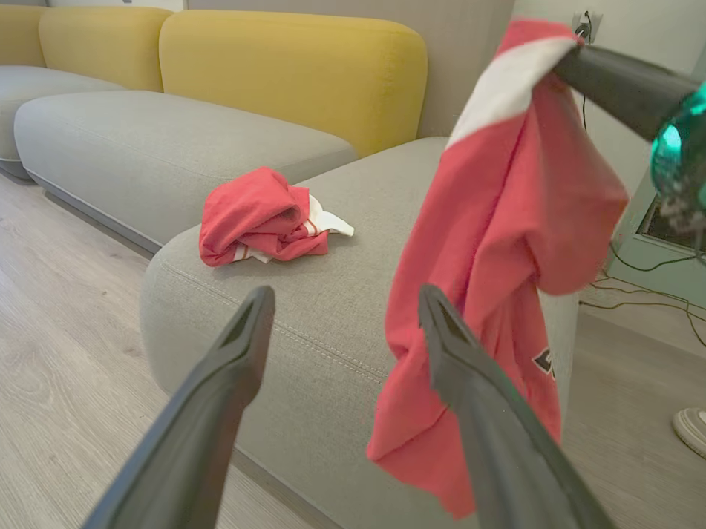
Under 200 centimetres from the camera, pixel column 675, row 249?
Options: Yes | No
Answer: Yes
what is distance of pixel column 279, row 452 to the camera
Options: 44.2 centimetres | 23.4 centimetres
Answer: 44.2 centimetres
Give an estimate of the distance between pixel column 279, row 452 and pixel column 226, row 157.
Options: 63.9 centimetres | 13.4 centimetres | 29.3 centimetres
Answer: 63.9 centimetres
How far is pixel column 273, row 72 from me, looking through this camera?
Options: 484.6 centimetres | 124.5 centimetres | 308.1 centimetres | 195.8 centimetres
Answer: 124.5 centimetres
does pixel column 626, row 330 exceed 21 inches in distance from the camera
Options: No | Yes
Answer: Yes
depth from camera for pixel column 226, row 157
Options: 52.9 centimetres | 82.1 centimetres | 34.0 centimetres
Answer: 82.1 centimetres
